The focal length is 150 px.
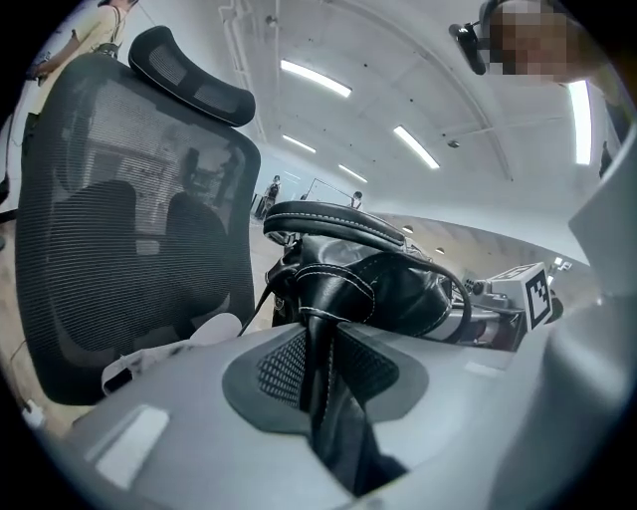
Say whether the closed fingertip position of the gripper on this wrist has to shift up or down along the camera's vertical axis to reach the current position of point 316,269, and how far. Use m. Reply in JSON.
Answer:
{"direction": "up", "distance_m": 0.041}

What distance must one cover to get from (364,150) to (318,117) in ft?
5.992

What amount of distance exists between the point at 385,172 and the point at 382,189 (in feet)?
2.520

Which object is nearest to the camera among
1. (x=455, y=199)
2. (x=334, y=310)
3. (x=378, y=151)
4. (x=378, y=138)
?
(x=334, y=310)

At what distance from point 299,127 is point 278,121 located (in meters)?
0.765

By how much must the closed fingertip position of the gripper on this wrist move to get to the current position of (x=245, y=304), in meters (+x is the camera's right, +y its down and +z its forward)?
(-0.197, 0.081, 0.234)

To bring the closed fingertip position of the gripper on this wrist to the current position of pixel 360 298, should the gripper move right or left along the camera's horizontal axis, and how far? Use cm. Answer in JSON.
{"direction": "right", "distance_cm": 2.2}

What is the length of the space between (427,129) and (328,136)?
3229 mm

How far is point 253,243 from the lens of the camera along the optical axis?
2412 mm

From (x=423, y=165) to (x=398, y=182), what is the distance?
1409 millimetres

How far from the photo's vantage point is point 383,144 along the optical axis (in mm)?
3652

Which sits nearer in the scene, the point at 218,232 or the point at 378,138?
the point at 218,232

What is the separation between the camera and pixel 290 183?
16.520 feet

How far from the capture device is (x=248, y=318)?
1.205ft

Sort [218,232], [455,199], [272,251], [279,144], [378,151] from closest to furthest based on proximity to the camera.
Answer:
[218,232] < [272,251] < [455,199] < [378,151] < [279,144]

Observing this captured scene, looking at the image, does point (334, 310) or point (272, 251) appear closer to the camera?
point (334, 310)

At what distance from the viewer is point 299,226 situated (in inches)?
4.32

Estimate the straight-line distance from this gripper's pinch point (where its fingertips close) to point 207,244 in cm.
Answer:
29.1

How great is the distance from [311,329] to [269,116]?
586.3 cm

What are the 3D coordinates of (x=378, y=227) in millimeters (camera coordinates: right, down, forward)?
(44, -18, 108)

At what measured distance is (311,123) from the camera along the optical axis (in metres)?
4.030

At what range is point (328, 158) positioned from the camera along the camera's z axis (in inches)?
205.62

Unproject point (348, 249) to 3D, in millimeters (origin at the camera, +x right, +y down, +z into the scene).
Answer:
(20, -1, 106)

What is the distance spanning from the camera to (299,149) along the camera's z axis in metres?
4.970

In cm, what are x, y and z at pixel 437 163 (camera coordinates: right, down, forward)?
(235.2, -176.0, 231.7)

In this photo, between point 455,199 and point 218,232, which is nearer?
point 218,232

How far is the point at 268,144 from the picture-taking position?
4.764 m
